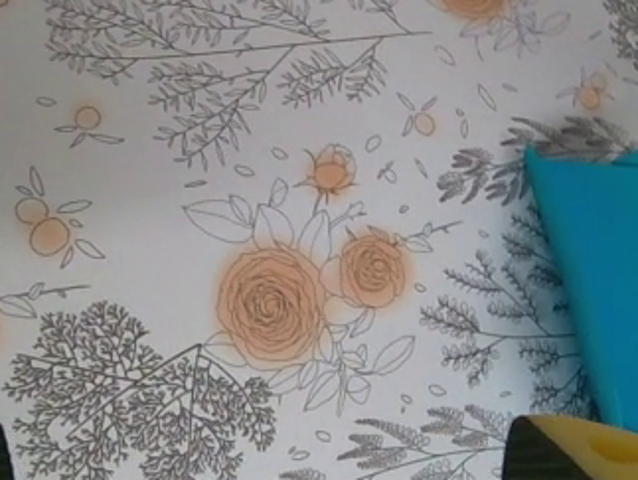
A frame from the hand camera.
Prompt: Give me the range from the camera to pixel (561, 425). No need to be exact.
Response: Around 89 mm.

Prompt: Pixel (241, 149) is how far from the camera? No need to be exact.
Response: Around 273 mm.

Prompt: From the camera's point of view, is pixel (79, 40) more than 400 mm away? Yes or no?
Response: No.

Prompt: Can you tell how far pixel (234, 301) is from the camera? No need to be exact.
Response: Around 261 mm.

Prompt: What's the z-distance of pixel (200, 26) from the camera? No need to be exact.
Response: Around 275 mm.

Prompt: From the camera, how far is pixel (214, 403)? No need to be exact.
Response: Around 252 mm.

